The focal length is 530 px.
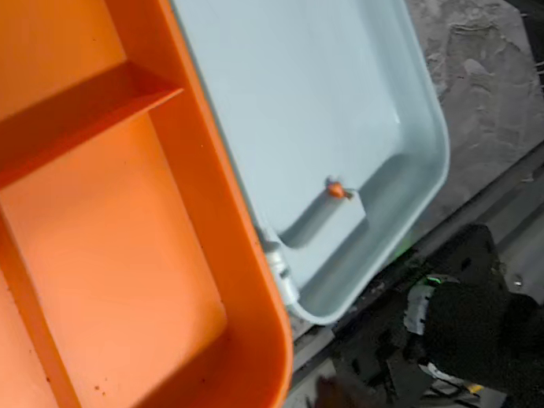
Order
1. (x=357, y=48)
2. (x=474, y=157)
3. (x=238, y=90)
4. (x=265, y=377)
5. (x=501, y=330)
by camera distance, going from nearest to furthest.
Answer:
1. (x=265, y=377)
2. (x=238, y=90)
3. (x=357, y=48)
4. (x=501, y=330)
5. (x=474, y=157)

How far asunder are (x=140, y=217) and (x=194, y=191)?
0.02 meters

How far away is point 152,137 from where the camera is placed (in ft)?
0.59

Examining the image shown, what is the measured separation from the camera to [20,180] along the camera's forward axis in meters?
0.14

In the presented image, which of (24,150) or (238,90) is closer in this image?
(24,150)

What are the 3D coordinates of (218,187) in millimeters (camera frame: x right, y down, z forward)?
(-18, -5, 182)

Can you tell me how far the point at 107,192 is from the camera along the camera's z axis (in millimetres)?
170

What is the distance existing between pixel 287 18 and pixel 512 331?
26.6 cm

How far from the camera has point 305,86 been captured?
0.897 feet

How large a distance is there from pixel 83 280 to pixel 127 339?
0.085 ft

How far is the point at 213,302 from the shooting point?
0.674 feet

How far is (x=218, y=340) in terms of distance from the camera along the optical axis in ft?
0.68

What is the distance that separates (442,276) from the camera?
493 mm

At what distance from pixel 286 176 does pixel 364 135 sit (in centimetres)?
8.0

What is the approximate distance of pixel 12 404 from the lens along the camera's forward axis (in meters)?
0.16

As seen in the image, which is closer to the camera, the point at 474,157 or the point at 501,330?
the point at 501,330

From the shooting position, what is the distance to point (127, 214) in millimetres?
176

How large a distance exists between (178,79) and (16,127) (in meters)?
0.05

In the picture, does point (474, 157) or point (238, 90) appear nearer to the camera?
point (238, 90)

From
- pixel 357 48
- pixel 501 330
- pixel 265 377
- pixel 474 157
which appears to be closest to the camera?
pixel 265 377

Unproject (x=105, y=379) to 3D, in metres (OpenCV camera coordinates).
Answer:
(-0.054, 0.054, 0.176)

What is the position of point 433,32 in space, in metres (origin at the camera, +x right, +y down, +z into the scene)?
(0.131, -0.142, 0.525)

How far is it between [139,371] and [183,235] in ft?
0.15
